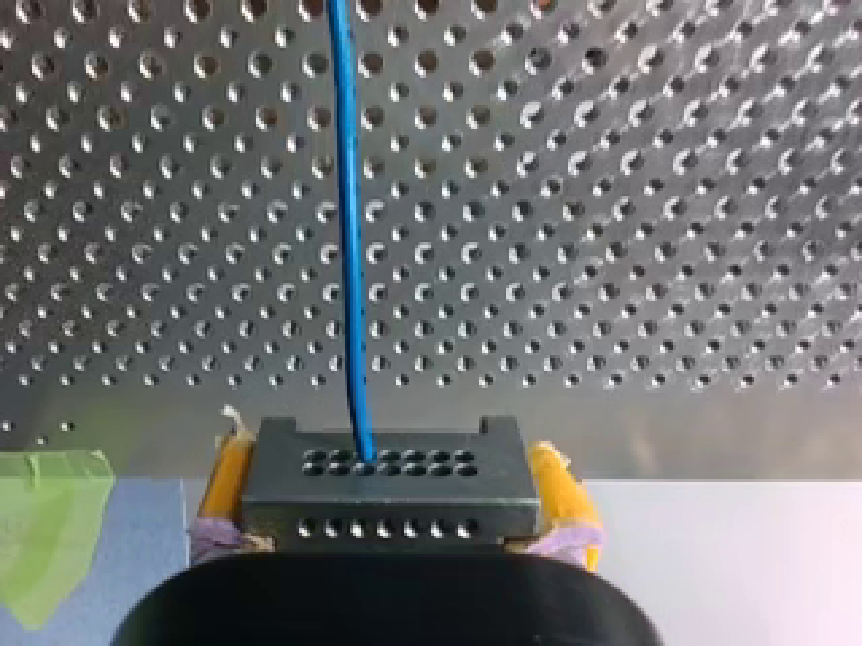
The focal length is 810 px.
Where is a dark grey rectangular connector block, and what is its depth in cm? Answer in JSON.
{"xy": [443, 496], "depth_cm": 10.8}
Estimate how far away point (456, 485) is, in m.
0.109
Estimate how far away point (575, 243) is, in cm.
32.6
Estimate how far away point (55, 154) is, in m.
0.312
